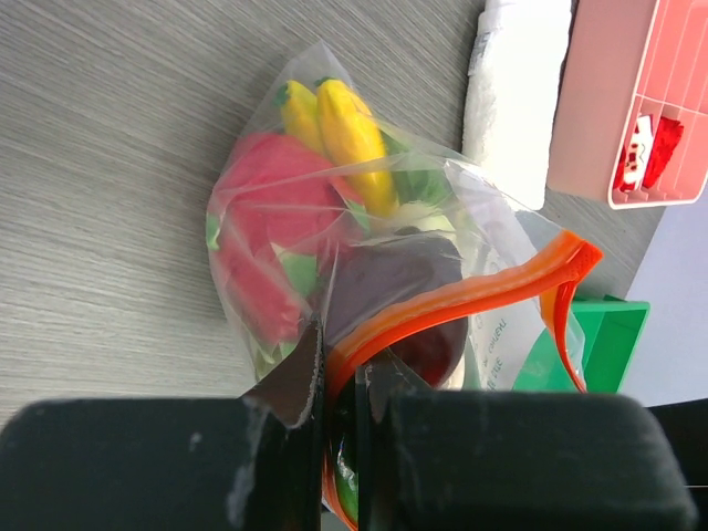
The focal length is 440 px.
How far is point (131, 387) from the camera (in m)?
0.287
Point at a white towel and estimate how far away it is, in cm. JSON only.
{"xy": [522, 33], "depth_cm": 34.9}
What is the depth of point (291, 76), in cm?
29.0
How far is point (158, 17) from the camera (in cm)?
23.6
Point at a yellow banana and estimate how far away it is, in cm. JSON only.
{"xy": [295, 102], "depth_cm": 26.0}
